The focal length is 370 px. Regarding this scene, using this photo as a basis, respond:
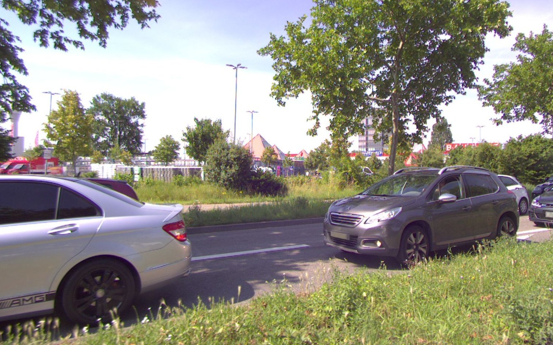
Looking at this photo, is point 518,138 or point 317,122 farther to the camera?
point 518,138

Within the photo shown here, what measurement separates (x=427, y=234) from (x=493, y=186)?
2169mm

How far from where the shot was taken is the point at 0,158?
16.5 metres

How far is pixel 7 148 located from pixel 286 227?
47.6ft

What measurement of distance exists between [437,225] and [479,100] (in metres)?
23.6

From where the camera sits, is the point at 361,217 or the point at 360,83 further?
the point at 360,83

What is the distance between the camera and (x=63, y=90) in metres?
23.3

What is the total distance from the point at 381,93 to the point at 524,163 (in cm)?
3028

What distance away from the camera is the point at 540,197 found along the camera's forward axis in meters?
9.94

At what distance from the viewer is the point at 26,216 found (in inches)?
178

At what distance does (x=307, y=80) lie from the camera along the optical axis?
1376 cm

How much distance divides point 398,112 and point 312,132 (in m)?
5.57

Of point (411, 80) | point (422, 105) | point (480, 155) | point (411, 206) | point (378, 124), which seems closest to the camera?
point (411, 206)

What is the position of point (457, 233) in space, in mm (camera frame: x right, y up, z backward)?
(3085, -1003, -6227)

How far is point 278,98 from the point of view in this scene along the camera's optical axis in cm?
1652

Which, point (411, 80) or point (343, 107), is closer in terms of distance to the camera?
point (343, 107)

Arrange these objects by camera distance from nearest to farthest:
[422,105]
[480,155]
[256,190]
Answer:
[422,105]
[256,190]
[480,155]

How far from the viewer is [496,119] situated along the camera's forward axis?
24663 millimetres

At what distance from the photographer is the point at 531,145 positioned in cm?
3462

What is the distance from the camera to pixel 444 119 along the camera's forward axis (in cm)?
1721

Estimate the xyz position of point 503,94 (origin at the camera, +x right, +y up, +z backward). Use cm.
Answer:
(1377, 457, -2196)

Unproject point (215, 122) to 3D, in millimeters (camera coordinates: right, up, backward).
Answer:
(-6751, 5346, -40557)

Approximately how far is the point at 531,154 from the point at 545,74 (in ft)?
56.5
